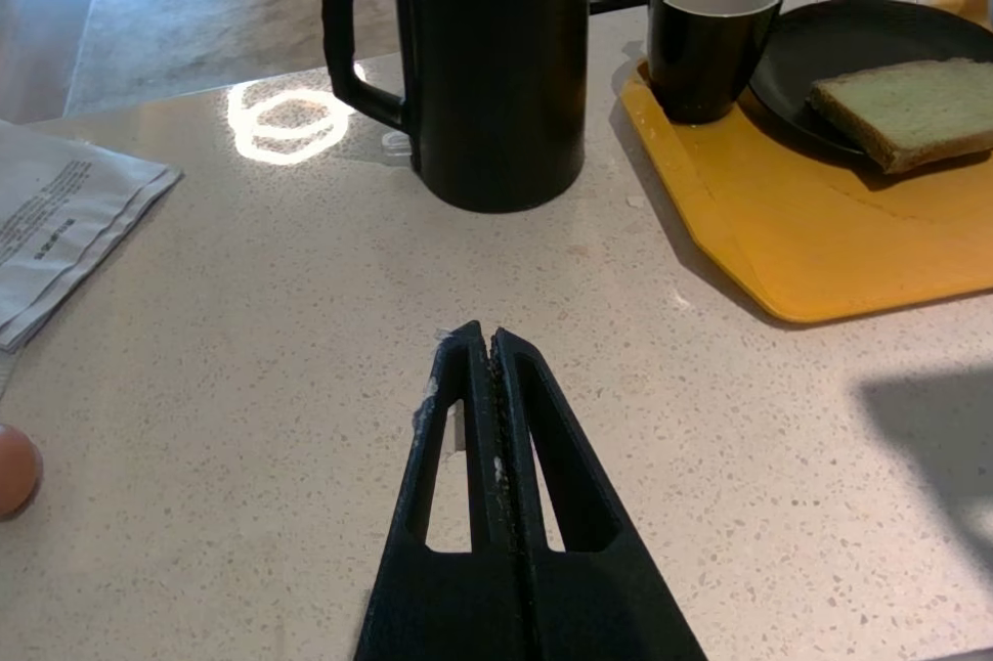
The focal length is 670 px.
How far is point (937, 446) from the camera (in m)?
0.373
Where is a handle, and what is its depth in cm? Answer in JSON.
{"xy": [368, 98], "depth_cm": 51.0}
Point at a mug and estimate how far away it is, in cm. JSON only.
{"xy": [486, 111], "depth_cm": 45.4}
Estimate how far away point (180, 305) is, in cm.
51.0
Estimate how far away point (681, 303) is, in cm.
45.0
